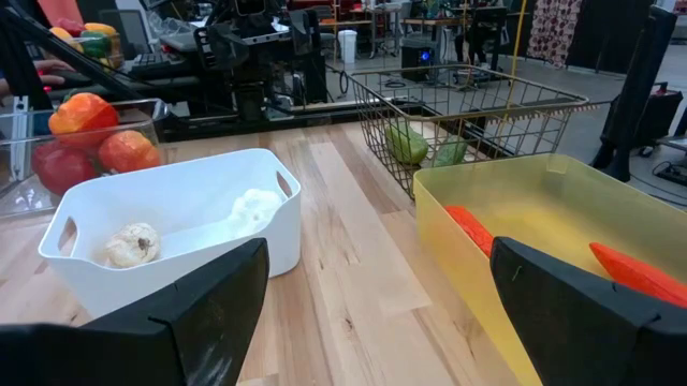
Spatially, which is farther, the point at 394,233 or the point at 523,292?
the point at 394,233

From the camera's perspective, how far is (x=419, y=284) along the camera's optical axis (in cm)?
30.4

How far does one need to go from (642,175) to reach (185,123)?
9.365ft

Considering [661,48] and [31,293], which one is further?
[661,48]

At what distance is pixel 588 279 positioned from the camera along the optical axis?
0.07 meters

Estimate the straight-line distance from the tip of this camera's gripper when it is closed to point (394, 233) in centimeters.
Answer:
26.5

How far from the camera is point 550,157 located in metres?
0.40

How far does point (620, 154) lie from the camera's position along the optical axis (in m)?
2.20

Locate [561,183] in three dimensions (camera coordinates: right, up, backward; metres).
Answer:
(0.252, 0.013, -0.402)

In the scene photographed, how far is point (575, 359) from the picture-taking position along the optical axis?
0.235 feet

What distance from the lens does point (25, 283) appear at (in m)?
0.31

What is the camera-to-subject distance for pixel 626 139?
215.2 cm

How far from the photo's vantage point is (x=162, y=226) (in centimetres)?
37.5

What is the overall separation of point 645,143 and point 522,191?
2.90 meters

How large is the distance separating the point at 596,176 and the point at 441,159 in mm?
188

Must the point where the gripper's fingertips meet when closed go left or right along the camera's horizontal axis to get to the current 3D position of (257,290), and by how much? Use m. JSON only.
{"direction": "left", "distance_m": 0.035}

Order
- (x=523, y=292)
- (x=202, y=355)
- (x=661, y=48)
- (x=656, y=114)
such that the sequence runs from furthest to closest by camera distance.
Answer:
1. (x=656, y=114)
2. (x=661, y=48)
3. (x=523, y=292)
4. (x=202, y=355)

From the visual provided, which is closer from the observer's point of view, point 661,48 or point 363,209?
point 363,209

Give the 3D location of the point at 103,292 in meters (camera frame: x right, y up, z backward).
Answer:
(-0.174, -0.070, -0.244)

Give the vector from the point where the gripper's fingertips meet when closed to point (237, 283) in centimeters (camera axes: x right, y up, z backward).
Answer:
(-3.7, -0.3, 2.6)

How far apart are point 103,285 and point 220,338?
0.22 m

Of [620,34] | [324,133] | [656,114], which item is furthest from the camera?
[620,34]

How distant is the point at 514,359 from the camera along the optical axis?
230 mm

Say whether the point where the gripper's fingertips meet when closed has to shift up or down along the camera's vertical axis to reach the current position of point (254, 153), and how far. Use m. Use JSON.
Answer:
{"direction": "up", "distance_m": 0.063}

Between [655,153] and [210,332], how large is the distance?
11.465 ft

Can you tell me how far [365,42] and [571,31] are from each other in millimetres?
3039

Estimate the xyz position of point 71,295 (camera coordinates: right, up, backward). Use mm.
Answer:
(-240, -88, -298)
